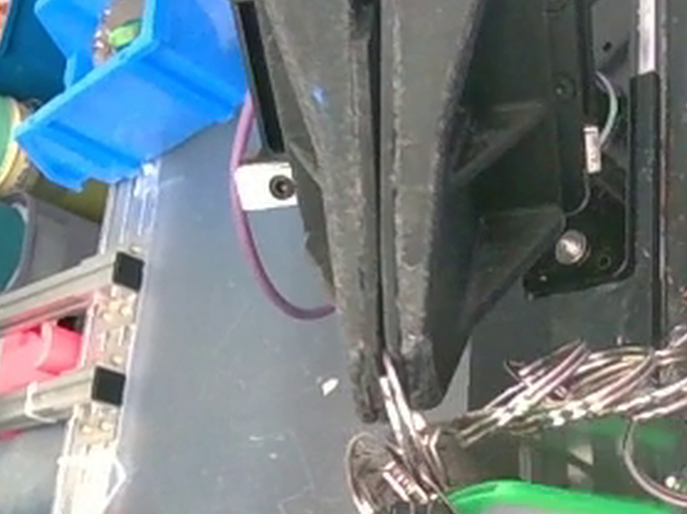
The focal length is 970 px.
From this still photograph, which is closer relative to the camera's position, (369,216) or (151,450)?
(369,216)

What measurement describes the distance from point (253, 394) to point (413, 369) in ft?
1.957

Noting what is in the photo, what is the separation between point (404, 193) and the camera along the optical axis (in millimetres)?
149

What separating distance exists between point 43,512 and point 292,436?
1.368 ft

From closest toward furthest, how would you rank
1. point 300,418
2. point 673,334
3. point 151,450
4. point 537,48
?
point 537,48 → point 673,334 → point 300,418 → point 151,450

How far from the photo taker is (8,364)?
101.1cm

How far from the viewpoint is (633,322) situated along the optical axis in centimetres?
51.6

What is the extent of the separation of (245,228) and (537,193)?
0.595 meters

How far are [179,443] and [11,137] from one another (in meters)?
1.740

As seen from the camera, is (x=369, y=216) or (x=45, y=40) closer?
(x=369, y=216)

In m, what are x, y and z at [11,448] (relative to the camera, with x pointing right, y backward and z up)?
(-0.334, -0.987, -0.194)

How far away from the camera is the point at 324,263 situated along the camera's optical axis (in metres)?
0.201

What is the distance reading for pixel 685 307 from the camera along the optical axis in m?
0.497

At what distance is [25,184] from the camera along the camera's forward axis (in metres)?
2.349

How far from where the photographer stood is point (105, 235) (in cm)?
98.4

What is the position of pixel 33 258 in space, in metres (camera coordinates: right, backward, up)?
(-0.701, -2.285, -0.010)

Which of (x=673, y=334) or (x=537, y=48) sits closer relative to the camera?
(x=537, y=48)

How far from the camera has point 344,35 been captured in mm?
163

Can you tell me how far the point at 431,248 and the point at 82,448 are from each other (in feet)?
2.576

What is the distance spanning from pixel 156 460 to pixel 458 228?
0.662 metres

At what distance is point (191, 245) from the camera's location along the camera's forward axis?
2.827 feet

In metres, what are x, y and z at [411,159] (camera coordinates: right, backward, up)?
(0.011, -0.151, 0.014)

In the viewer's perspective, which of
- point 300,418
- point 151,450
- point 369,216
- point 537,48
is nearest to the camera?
point 369,216
